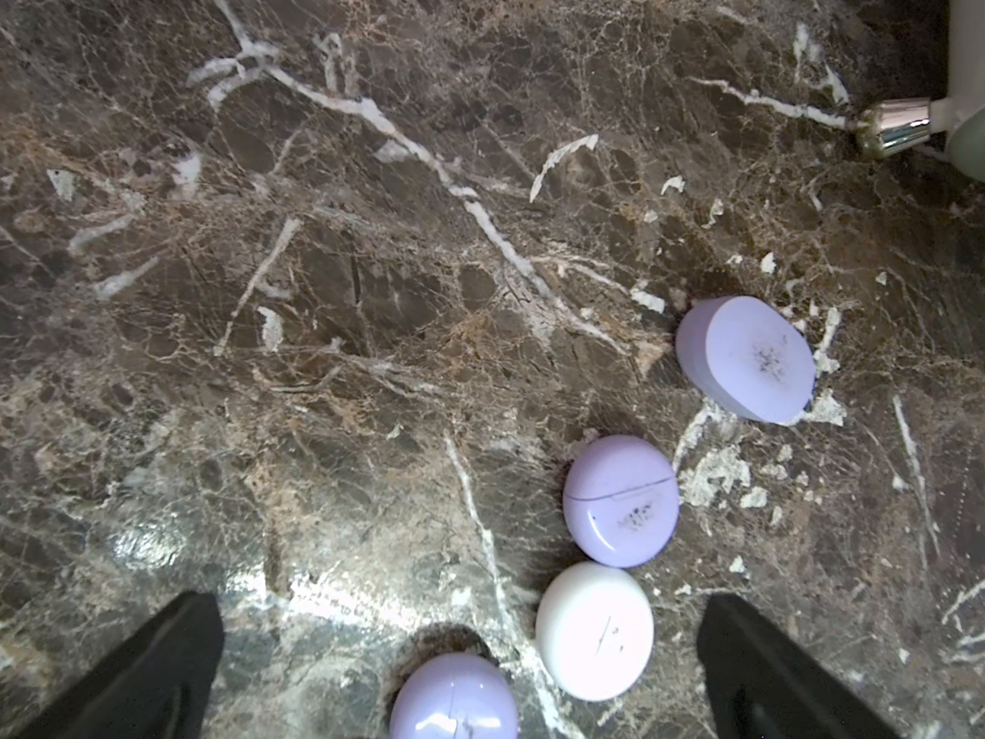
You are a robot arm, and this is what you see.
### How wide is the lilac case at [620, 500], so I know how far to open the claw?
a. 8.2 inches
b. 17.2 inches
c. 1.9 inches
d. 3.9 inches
c.

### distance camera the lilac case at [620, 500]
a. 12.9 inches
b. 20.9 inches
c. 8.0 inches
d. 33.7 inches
c.

